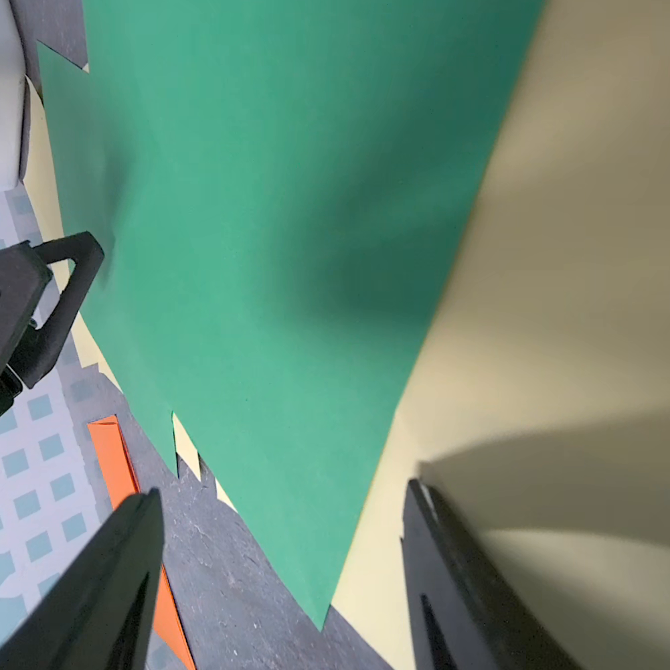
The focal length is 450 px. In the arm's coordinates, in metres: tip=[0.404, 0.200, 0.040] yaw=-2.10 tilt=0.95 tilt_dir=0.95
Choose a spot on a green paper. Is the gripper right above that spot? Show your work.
Green paper: pixel (274, 130)
Going straight down, the gripper lands at: (372, 466)
Offset right in the picture ≈ -0.037 m
Offset up in the picture ≈ 0.071 m
Picture right, in the arm's axes = (cos(yaw), sin(yaw)) = (cos(-2.10), sin(-2.10)) = (-0.505, -0.863)
Picture up, in the arm's axes = (-sin(yaw), cos(yaw)) = (0.863, -0.505)
Move = offset right · picture right + offset up · picture up = -0.037 · (-0.505, -0.863) + 0.071 · (0.863, -0.505) = (0.080, -0.004) m
Target = tip + move = (0.404, 0.200) + (0.080, -0.004) = (0.484, 0.196) m
Length of the move = √(0.080² + (-0.004)²) = 0.080 m
Lined up (within 0.02 m)? 0.080 ≥ 0.02, so no
